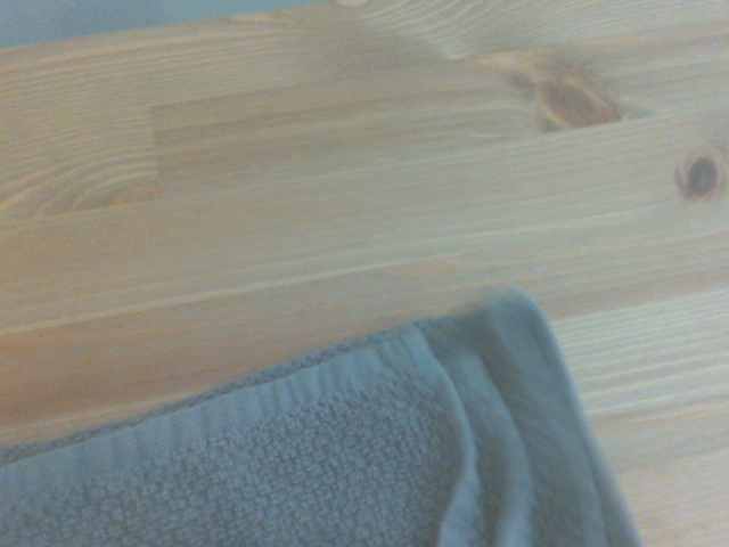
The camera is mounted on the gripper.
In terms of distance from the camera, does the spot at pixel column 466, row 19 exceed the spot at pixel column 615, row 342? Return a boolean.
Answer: True
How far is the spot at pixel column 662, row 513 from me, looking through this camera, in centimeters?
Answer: About 24.7 cm from the camera.
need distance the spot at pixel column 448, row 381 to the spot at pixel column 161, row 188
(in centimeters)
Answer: 14.2 cm
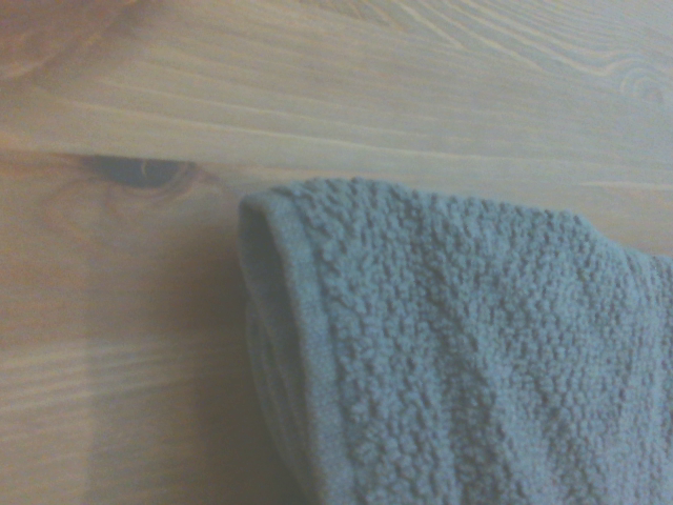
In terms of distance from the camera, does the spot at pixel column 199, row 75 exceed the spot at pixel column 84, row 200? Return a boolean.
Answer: True
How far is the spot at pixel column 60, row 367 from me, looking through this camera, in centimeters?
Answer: About 12.0 cm from the camera.
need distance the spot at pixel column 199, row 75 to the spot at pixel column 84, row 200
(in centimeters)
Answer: 4.4 cm
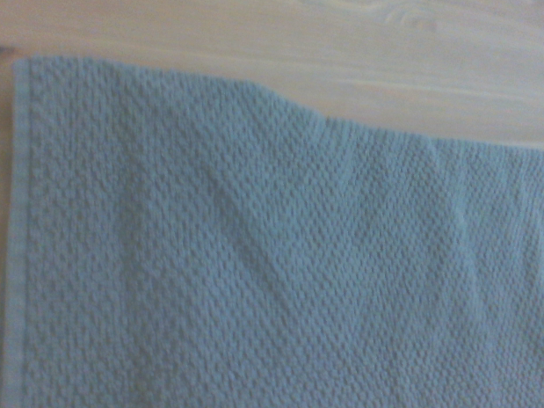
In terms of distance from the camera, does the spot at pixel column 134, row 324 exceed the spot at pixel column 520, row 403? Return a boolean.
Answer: False
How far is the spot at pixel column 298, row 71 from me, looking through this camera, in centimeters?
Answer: About 31.2 cm from the camera.
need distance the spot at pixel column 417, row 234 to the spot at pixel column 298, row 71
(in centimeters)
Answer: 11.7 cm
